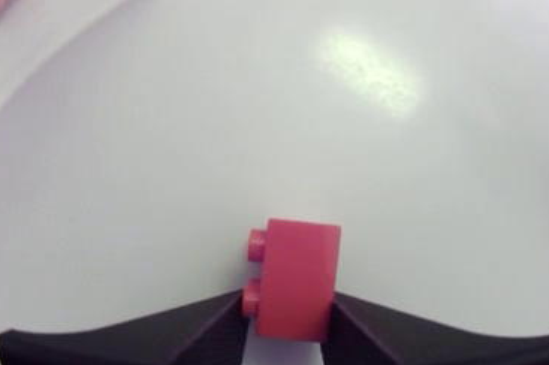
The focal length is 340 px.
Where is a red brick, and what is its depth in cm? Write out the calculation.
Location: (295, 275)
Opposite edges: (283, 338), (296, 219)
Size in pixels = sqrt((296 - 283)^2 + (338 - 219)^2) = 120 px
Real size: about 3.5 cm
Depth = focal length * real size / size in pixels = 340 * 3.5 / 120 = 9.9 cm
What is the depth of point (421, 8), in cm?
12.9
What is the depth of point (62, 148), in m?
0.117
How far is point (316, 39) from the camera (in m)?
0.125
